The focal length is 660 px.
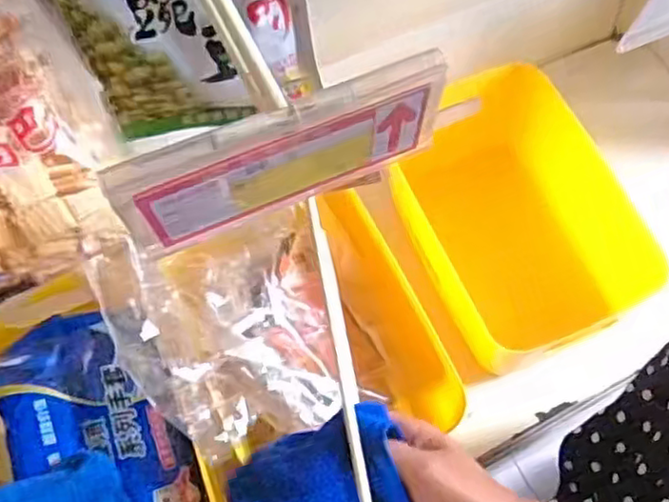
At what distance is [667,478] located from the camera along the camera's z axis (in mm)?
387

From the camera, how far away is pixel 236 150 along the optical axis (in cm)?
18.9

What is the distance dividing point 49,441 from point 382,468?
351mm

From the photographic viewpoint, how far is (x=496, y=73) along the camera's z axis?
2.458 ft

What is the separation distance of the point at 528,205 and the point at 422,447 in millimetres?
482

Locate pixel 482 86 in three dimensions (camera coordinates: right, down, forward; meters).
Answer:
(0.175, -0.188, 0.765)

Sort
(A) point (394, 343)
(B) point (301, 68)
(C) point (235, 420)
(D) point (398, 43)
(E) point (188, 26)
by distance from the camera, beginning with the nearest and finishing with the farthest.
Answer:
(E) point (188, 26) → (B) point (301, 68) → (C) point (235, 420) → (A) point (394, 343) → (D) point (398, 43)

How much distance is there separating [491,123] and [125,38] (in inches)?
18.12

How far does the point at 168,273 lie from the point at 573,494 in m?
0.383

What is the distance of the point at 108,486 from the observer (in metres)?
0.549

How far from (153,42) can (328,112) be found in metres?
0.293

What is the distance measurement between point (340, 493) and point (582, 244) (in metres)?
0.478

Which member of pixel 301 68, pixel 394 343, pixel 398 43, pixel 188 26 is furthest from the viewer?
pixel 398 43

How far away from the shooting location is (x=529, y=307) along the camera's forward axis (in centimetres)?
80.1

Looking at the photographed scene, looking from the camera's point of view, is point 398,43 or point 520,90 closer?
point 520,90

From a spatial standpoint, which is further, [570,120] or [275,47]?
[570,120]

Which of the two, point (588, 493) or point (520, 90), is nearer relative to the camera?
point (588, 493)

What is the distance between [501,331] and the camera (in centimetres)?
82.6

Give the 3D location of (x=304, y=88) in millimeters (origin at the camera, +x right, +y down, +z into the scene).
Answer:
(-17, -114, 493)

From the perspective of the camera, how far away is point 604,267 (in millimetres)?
691

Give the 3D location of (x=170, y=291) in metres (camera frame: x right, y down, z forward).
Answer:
(-0.137, 0.038, 0.602)

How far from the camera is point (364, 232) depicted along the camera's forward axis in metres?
0.663

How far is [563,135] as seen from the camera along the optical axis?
2.294 ft
